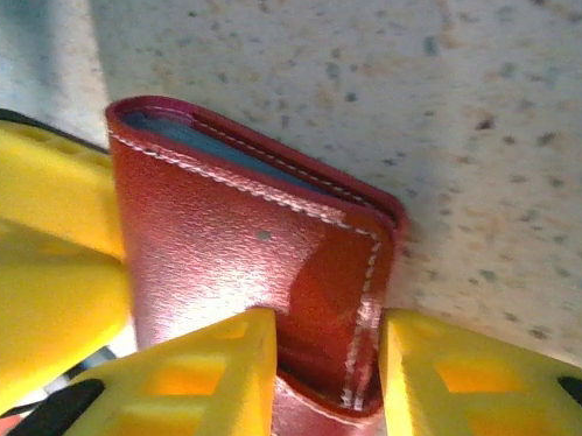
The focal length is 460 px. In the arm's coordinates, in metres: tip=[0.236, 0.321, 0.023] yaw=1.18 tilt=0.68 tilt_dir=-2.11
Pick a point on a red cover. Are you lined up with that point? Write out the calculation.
Red cover: pixel (226, 238)
Where the gripper would land if it went straight down: (326, 331)
Error right in the image: about -0.021 m
Error up in the image: about 0.019 m
Image right, in the arm's axes = (cos(yaw), sin(yaw)) = (cos(1.18), sin(1.18)) = (0.381, 0.925)
Image up, in the arm's axes = (-sin(yaw), cos(yaw)) = (-0.925, 0.381)
Move = error right * image right + error up * image up = -0.021 * (0.381, 0.925) + 0.019 * (-0.925, 0.381) = (-0.026, -0.012) m
Goal = tip + move = (0.236, 0.321) + (-0.026, -0.012) = (0.210, 0.309) m
Distance to move = sqrt((-0.026)^2 + (-0.012)^2) = 0.029 m
Lined up (within 0.02 m)? 0.029 >= 0.02, so no
